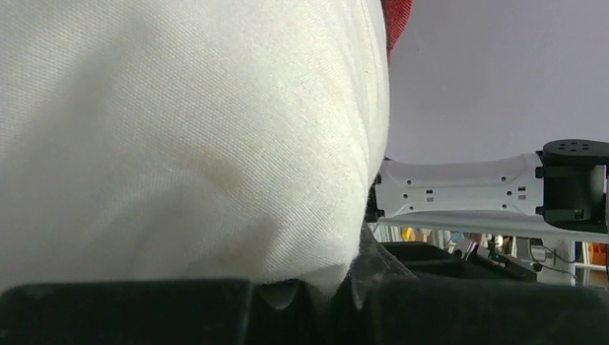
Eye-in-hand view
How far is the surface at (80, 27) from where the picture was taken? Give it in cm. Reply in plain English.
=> The surface at (80, 27) appears at a camera distance of 7.8 cm.
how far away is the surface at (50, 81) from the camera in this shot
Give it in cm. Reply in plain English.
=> The camera sees the surface at (50, 81) at a depth of 7.9 cm.
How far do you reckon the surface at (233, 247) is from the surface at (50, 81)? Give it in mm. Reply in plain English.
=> The straight-line distance between the surface at (233, 247) and the surface at (50, 81) is 45 mm.
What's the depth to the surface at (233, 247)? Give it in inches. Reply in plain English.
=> The surface at (233, 247) has a depth from the camera of 3.3 in.
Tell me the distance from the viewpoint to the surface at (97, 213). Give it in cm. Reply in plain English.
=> The distance between the lens and the surface at (97, 213) is 8.5 cm.
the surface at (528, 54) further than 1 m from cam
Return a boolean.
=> False
